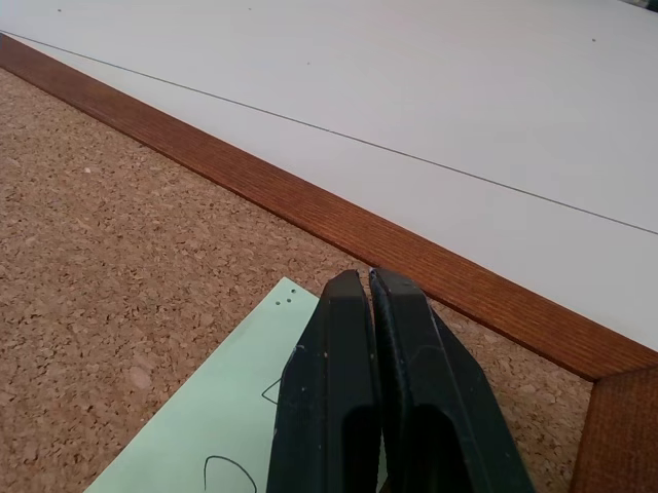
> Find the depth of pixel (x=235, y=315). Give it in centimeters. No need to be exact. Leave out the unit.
11
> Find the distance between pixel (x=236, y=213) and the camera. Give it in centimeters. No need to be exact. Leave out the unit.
13
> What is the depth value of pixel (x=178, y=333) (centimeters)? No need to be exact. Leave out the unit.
11
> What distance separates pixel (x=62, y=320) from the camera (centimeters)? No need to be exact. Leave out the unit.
11
